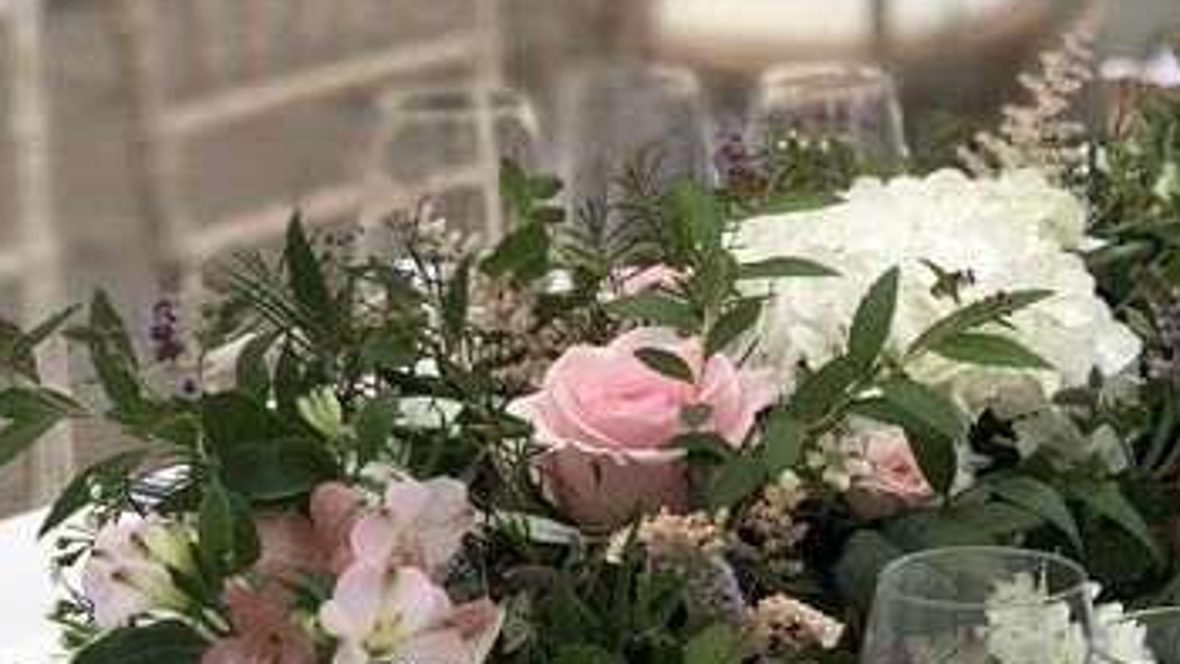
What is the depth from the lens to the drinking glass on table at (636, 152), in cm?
244.1
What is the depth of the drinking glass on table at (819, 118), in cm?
224.8
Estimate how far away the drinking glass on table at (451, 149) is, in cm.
240.6
